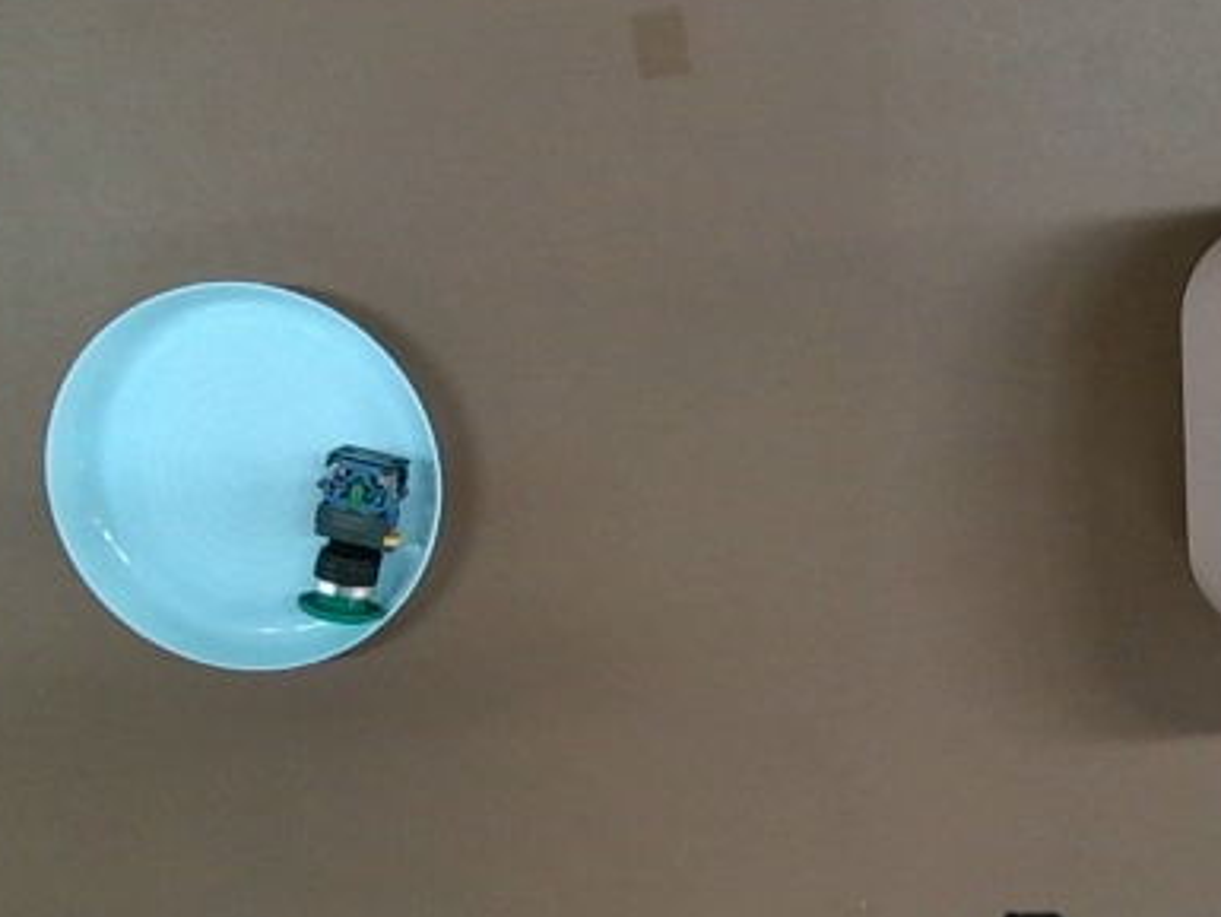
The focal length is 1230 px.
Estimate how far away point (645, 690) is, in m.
0.608
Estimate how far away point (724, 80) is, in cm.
55.1
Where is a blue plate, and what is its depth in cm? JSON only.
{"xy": [201, 410], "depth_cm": 58.0}
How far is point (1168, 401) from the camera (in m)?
0.579
